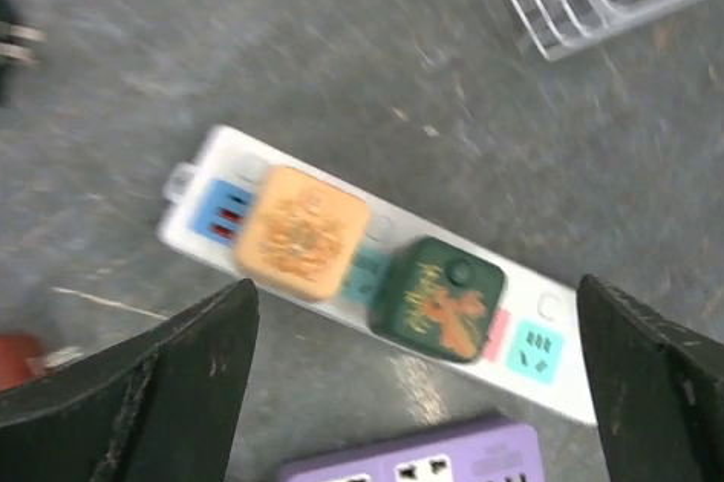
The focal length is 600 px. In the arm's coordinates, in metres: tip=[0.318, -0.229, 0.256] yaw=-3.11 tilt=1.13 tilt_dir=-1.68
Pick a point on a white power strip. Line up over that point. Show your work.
White power strip: pixel (531, 358)
Spot straight below the gripper: (312, 336)
Gap right in the picture ≈ 0.138 m
Gap up in the picture ≈ -0.014 m
Picture right, in the arm's axes = (cos(yaw), sin(yaw)) = (cos(-3.11), sin(-3.11)) = (-1.000, -0.032)
Picture up, in the arm's axes = (-sin(yaw), cos(yaw)) = (0.032, -1.000)
Move = gap right * picture right + gap up * picture up = 0.138 * (-1.000, -0.032) + (-0.014) * (0.032, -1.000) = (-0.138, 0.010) m
Target = tip + move = (0.318, -0.229) + (-0.138, 0.010) = (0.180, -0.219) m
Distance to move = sqrt((-0.138)^2 + 0.010^2) = 0.138 m
Already lined up (within 0.02 m)? 0.138 >= 0.02, so no
